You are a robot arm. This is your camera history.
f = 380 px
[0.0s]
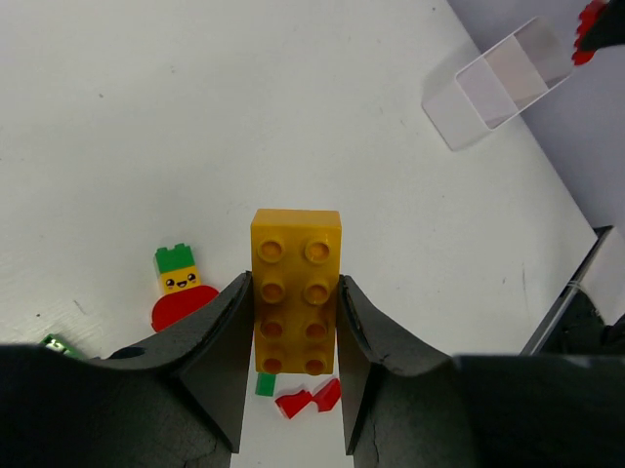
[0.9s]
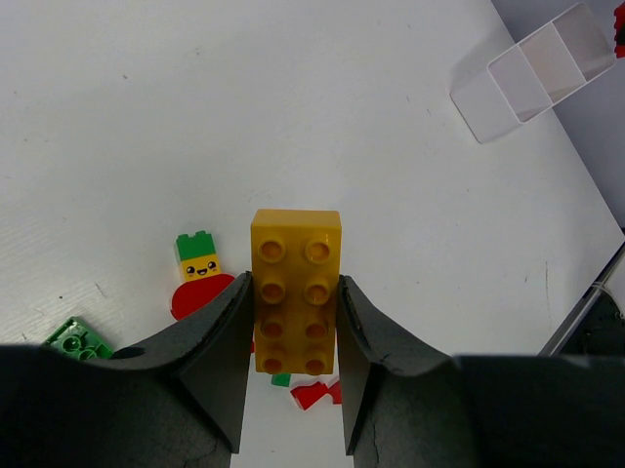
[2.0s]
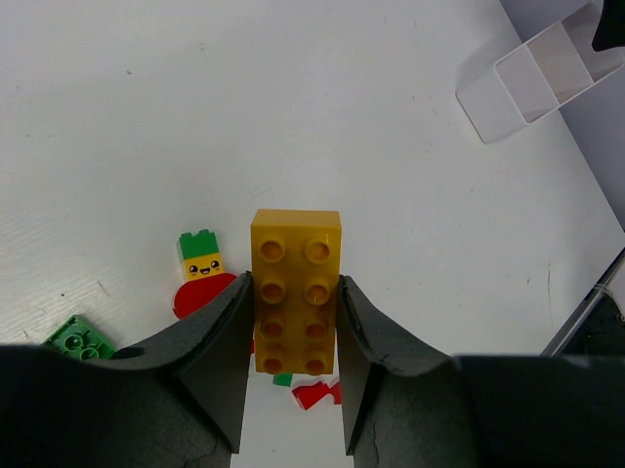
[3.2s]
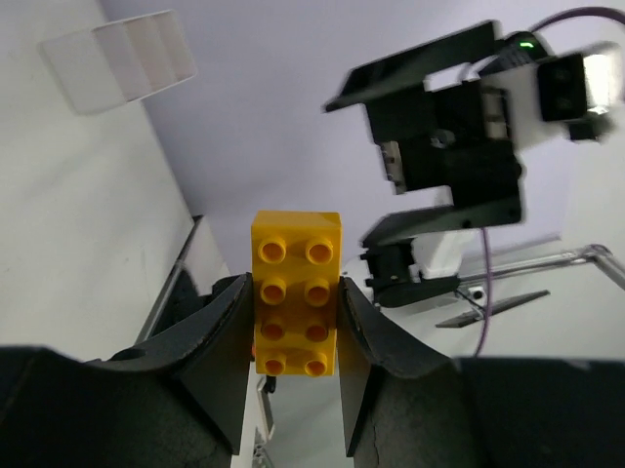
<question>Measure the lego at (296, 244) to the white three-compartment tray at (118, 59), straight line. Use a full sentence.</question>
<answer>The vector from the lego at (296, 244) to the white three-compartment tray at (118, 59) has a length of 51.5 cm.</answer>
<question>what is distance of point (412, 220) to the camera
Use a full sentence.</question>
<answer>Looking through the camera, point (412, 220) is about 27.0 cm away.</answer>
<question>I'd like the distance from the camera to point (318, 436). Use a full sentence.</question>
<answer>The photo places point (318, 436) at a depth of 154.1 cm.</answer>
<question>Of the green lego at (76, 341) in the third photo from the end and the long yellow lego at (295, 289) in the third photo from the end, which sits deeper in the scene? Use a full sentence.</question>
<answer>Given the green lego at (76, 341) in the third photo from the end and the long yellow lego at (295, 289) in the third photo from the end, the farther one from the lens is the green lego.</answer>
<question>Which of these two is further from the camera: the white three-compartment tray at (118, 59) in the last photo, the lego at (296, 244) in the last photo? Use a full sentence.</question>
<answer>As for the white three-compartment tray at (118, 59) in the last photo and the lego at (296, 244) in the last photo, the farther away is the white three-compartment tray.</answer>
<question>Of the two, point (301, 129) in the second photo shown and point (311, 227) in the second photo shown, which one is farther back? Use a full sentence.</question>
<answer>Comparing point (301, 129) in the second photo shown with point (311, 227) in the second photo shown, the object at greater depth is point (301, 129) in the second photo shown.</answer>
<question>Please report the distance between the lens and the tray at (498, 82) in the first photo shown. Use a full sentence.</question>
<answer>The estimated depth of the tray at (498, 82) in the first photo shown from the camera is 52.5 cm.</answer>
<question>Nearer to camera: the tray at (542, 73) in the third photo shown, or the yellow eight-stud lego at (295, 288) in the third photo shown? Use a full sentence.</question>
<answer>Between the yellow eight-stud lego at (295, 288) in the third photo shown and the tray at (542, 73) in the third photo shown, the nearer to the camera turns out to be the yellow eight-stud lego.</answer>
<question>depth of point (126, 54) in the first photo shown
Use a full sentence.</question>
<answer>The z-distance from the camera to point (126, 54) in the first photo shown is 40.2 cm.</answer>
